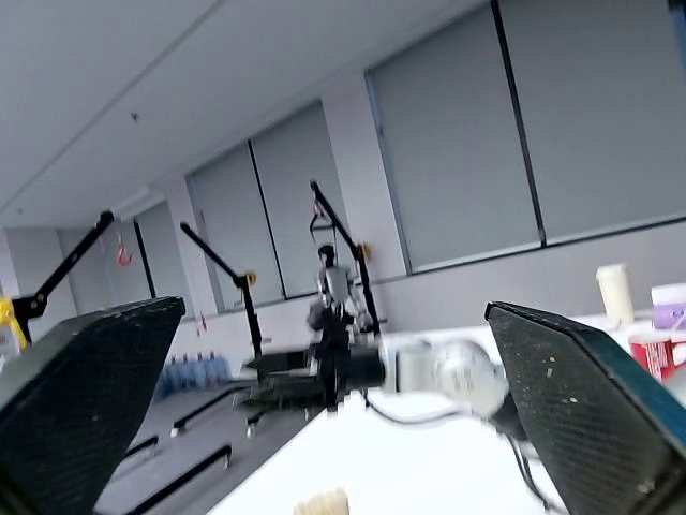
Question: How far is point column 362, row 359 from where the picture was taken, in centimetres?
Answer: Roughly 33 cm.

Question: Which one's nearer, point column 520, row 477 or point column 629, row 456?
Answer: Point column 629, row 456.

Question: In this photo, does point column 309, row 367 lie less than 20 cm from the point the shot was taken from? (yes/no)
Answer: No.

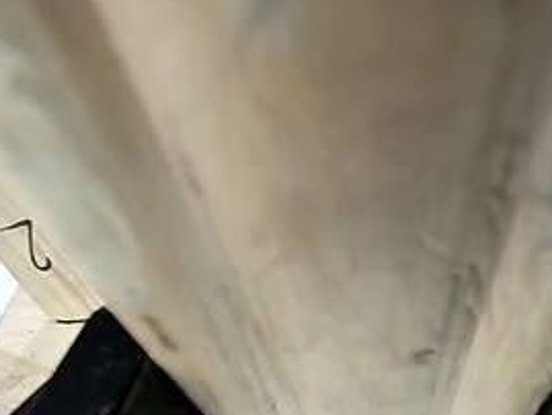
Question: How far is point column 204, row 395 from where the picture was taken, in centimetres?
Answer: Roughly 7 cm.

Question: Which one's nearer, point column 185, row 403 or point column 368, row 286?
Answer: Point column 368, row 286.

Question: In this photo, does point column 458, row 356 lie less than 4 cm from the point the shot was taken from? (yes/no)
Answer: No.

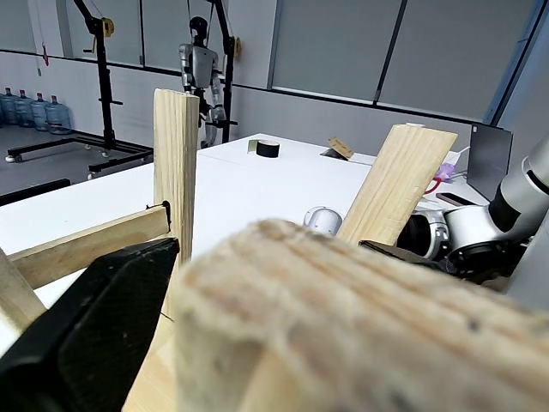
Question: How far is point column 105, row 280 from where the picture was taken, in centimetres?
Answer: Roughly 6 cm.

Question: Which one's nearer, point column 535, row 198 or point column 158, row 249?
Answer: Point column 158, row 249.

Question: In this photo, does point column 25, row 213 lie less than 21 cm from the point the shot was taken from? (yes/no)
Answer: No.

